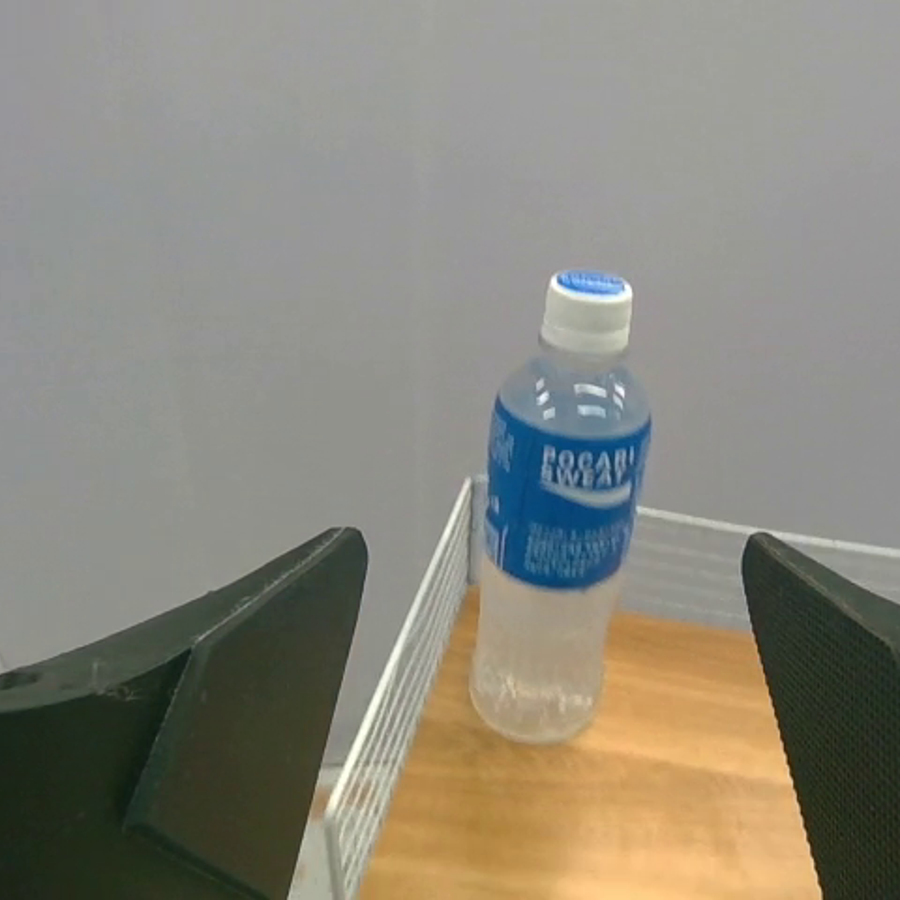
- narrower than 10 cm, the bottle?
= Yep.
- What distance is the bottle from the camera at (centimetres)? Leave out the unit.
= 26.0
